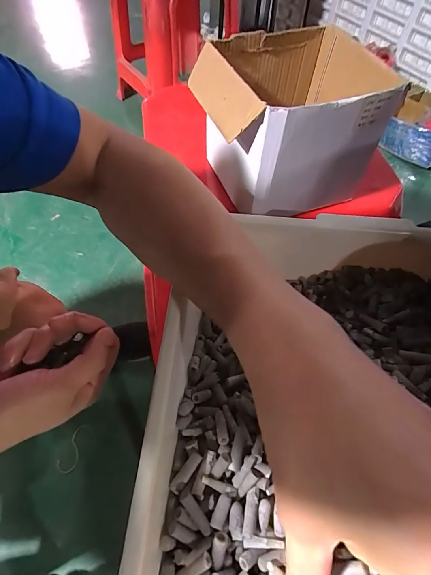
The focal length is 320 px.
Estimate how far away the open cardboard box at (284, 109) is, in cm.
31.2
